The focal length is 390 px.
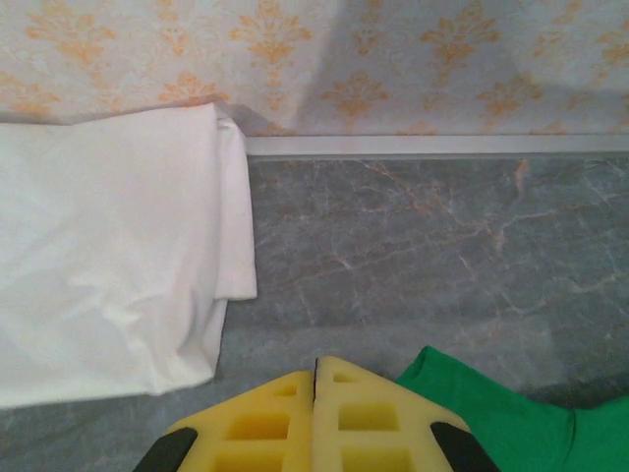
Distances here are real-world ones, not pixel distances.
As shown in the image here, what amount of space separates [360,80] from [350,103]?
0.029 metres

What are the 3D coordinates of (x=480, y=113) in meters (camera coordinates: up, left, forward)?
(0.119, -0.165, 0.372)

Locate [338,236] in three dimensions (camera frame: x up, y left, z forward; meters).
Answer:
(0.000, -0.025, 0.330)

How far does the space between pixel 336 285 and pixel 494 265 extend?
0.449 ft

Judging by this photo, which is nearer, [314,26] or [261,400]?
[261,400]

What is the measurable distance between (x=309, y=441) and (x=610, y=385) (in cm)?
33.5

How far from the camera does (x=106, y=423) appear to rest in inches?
10.53

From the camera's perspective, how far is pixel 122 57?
0.293 m

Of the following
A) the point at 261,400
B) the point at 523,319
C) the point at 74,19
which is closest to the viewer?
the point at 261,400

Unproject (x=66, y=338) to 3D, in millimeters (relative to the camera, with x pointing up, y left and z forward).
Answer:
(-72, 172, 270)

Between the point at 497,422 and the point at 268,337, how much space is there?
17.4cm

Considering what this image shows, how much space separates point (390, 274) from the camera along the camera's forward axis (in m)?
0.319

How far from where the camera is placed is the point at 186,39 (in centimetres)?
28.2

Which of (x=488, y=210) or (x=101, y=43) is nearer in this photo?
(x=101, y=43)

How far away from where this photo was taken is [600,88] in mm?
349

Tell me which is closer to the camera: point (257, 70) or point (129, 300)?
point (129, 300)

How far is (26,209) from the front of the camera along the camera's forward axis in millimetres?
305

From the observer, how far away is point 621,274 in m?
0.329

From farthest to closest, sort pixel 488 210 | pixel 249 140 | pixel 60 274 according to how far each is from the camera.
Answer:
1. pixel 249 140
2. pixel 488 210
3. pixel 60 274

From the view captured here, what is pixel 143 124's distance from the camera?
0.332 metres

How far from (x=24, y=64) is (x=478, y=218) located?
1.280 ft

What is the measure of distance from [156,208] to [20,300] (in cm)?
11.7

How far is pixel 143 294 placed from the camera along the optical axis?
0.917 ft
